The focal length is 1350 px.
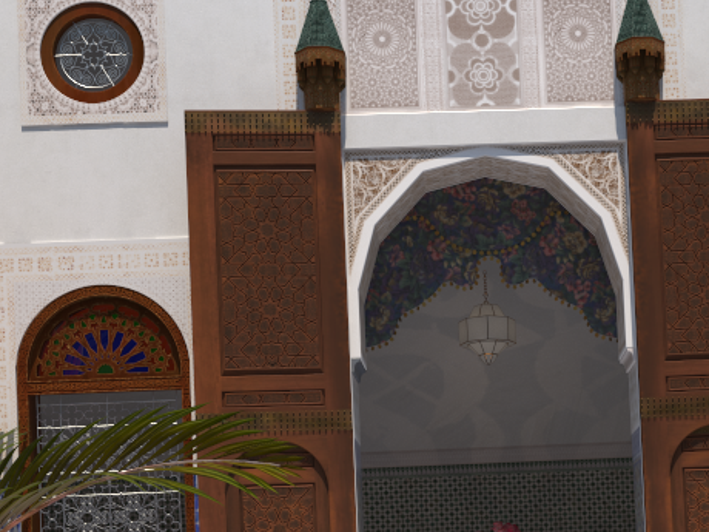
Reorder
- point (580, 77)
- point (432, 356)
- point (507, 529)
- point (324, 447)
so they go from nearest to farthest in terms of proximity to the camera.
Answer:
point (324, 447), point (580, 77), point (507, 529), point (432, 356)

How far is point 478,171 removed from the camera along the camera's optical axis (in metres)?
5.50

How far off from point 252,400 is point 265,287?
43cm

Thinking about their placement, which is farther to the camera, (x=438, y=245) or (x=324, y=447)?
(x=438, y=245)

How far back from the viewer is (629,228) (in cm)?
521

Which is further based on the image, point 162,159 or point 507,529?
point 507,529

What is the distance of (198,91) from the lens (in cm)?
549

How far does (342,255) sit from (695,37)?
63.3 inches

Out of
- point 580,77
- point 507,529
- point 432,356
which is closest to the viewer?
point 580,77

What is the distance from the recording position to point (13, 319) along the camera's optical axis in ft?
17.5

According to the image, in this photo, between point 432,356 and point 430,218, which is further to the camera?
point 432,356

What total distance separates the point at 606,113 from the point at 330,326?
1.34 m

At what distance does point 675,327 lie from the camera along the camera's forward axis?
5053 mm

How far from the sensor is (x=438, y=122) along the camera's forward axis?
537 cm

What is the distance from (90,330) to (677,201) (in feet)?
7.46

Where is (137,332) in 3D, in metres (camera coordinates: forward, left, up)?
(5.31, 0.81, -0.26)

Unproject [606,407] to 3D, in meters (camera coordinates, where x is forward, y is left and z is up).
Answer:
(7.35, -1.38, -0.76)

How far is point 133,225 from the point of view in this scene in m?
5.39

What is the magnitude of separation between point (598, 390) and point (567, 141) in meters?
2.42

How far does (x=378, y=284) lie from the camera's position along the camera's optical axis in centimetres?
554

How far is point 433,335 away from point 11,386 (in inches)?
112

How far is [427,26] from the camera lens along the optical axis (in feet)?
17.9

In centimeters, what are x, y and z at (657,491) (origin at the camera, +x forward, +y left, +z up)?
(491, -112, -82)
